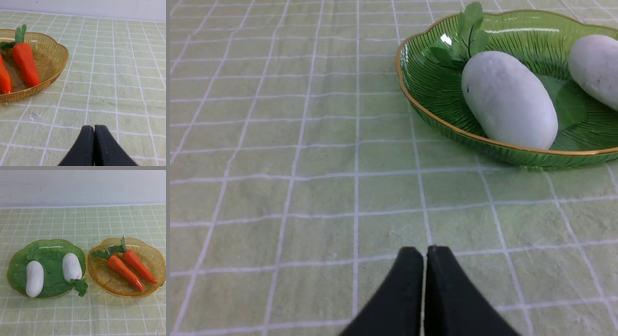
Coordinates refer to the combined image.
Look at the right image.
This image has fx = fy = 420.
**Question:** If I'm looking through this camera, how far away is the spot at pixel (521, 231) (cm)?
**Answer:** 28 cm

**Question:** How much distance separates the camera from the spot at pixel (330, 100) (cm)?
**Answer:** 41 cm

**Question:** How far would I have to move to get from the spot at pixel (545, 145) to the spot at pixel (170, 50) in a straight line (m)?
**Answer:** 0.42 m

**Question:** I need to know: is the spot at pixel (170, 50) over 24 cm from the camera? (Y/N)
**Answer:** Y

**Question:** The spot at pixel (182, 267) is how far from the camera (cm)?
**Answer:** 27 cm

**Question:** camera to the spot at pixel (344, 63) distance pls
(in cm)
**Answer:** 46 cm

